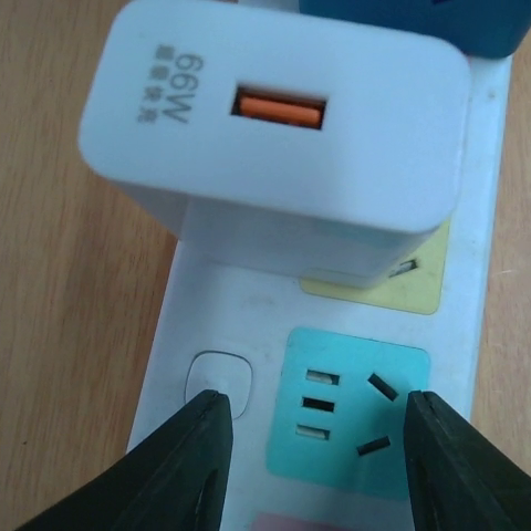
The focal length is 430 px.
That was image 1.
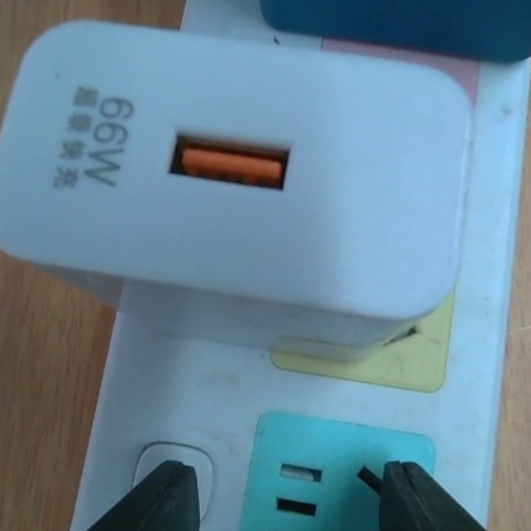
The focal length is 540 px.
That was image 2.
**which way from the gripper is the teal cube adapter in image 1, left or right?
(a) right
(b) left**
a

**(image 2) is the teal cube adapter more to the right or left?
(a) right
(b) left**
a

